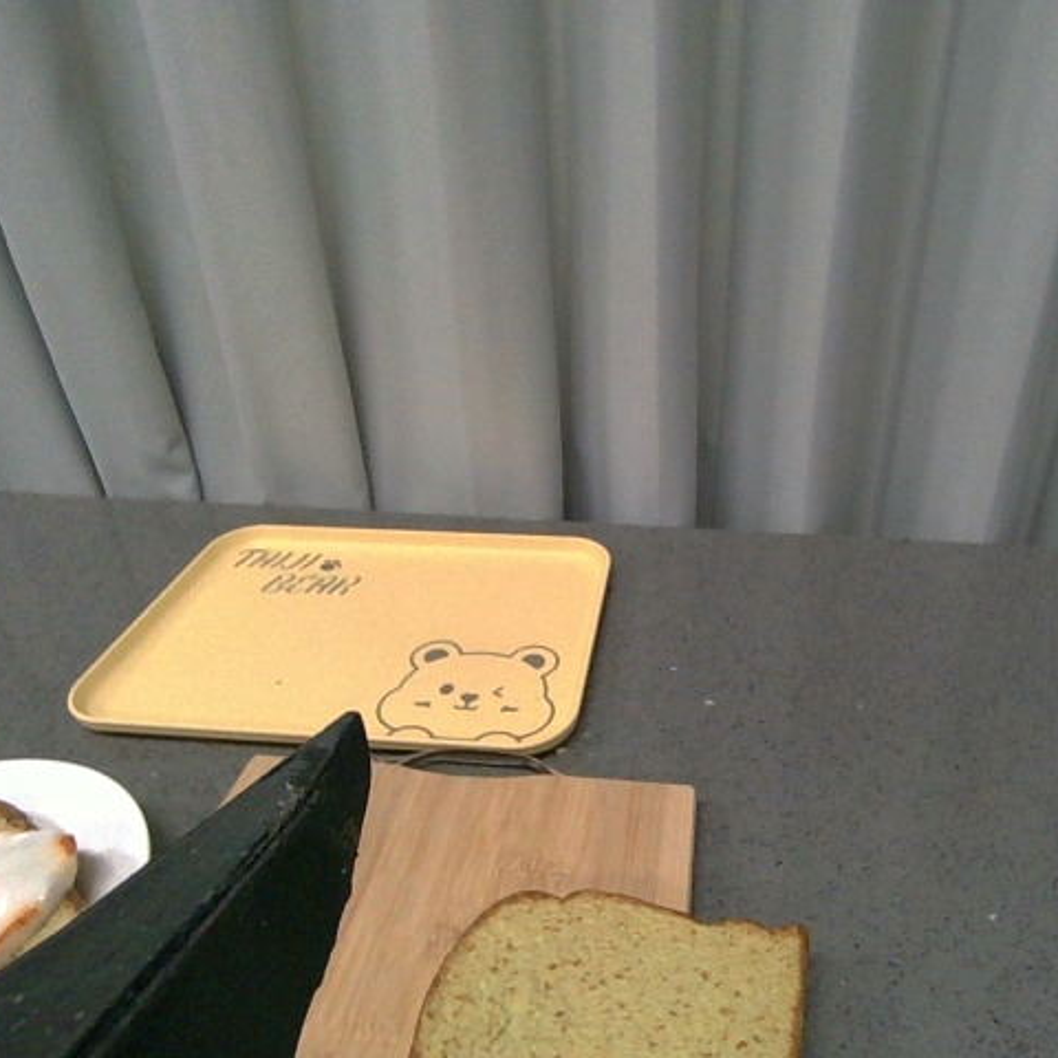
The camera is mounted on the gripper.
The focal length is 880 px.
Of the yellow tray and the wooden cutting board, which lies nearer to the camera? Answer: The wooden cutting board
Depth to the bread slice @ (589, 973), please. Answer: 351 millimeters
